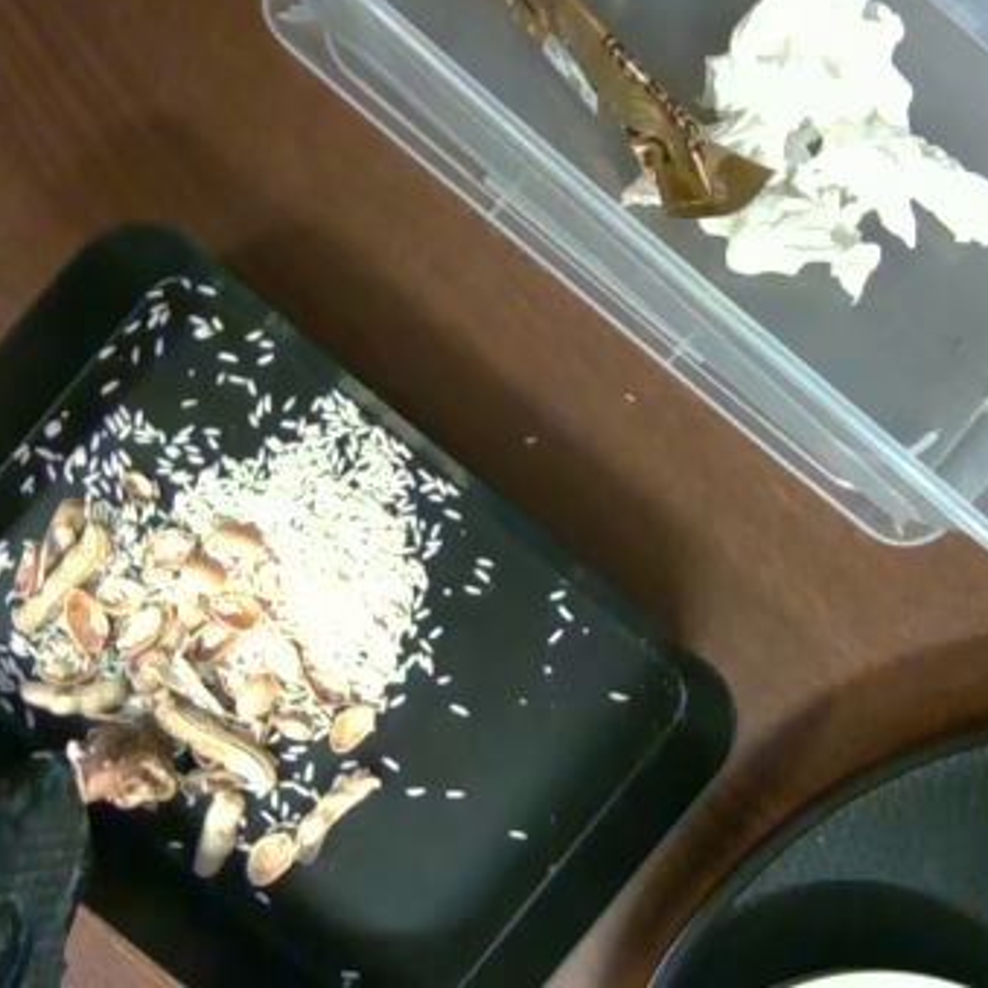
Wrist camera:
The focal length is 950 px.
For alignment with the shallow black tray at (438, 902), what lateral step should the arm take? About 4.2 centimeters to the left.
Tool tip moves 10 centimeters along its heading. Still short of the shallow black tray at (438, 902) afterwards? Yep.
Is moving up or moving down in the wrist cam view what aims the gripper at the shallow black tray at (438, 902)? Direction: down.
